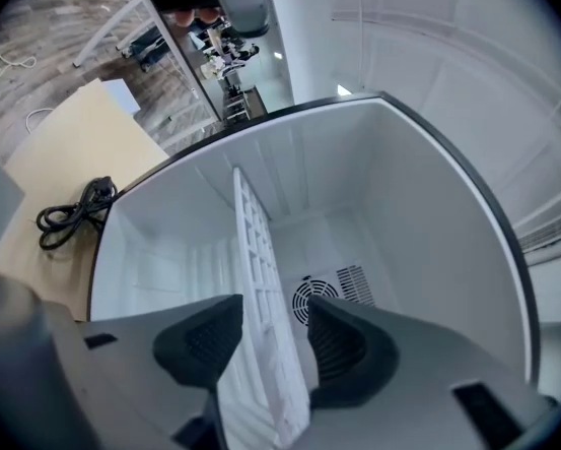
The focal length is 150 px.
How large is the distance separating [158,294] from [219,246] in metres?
0.153

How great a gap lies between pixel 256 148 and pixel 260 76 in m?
5.976

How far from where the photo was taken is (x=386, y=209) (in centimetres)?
19.3

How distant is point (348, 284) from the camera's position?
24.7 centimetres

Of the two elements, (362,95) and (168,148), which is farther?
(168,148)

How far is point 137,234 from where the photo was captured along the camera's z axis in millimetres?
198

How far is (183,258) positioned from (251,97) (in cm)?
556.0

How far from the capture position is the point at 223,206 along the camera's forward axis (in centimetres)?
23.6

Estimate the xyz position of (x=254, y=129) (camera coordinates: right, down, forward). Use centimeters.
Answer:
(-2.8, -10.2, 14.6)

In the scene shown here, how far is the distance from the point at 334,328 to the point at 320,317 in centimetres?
1.3

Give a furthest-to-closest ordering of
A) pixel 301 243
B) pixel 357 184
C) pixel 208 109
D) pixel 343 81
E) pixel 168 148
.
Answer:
pixel 343 81 > pixel 168 148 > pixel 208 109 > pixel 301 243 > pixel 357 184

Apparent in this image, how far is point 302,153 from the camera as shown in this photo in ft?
0.599

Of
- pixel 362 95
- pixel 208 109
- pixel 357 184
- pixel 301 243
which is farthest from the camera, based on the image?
pixel 208 109

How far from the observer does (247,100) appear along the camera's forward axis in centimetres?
397.0

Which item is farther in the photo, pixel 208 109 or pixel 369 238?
pixel 208 109

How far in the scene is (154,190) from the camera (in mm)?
172

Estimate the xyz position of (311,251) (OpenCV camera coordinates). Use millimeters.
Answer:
(59, 50, 285)

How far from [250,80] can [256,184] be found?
19.408 feet

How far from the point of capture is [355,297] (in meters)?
0.235

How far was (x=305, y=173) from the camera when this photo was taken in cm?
21.2

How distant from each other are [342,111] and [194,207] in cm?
24.1

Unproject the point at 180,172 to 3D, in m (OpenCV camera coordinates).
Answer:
(-0.125, -0.065, 0.163)

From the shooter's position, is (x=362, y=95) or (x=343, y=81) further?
(x=343, y=81)
